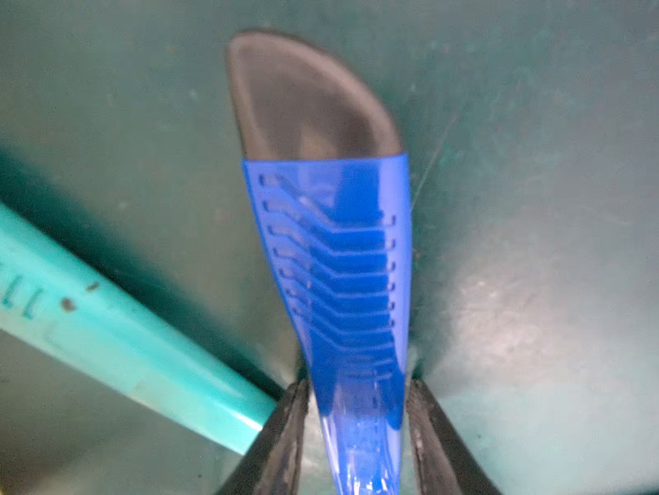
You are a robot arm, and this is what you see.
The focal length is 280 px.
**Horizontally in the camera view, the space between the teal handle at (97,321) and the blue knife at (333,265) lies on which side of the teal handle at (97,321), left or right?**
right

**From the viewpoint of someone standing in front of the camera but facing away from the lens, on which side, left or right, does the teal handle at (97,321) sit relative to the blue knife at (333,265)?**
left

